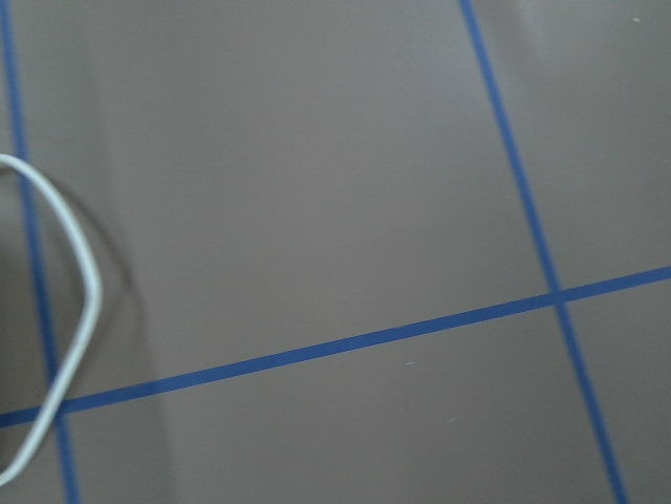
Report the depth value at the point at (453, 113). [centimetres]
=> It's about 41.9 centimetres away.
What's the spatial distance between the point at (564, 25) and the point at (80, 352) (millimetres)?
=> That's roughly 489 millimetres.
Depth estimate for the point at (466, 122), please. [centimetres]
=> 41.8 centimetres from the camera.
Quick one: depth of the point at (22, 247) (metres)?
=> 0.384 metres or so.
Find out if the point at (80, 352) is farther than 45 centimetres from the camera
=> nope
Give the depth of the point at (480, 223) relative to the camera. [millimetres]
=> The depth is 404 millimetres.
